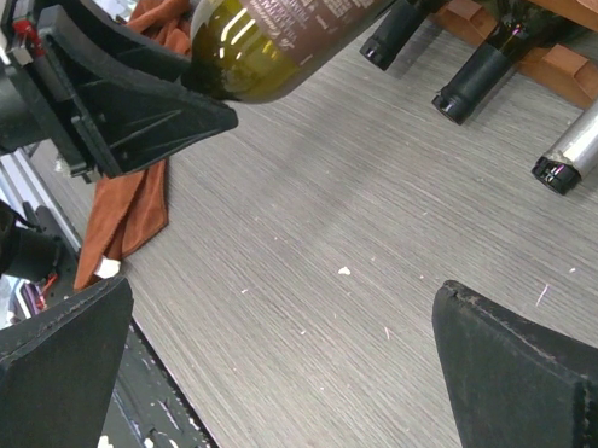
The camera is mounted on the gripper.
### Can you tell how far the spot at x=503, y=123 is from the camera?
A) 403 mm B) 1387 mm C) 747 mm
A

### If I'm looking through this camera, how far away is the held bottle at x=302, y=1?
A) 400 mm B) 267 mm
B

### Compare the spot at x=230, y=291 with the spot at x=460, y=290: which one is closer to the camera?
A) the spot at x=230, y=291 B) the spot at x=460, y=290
B

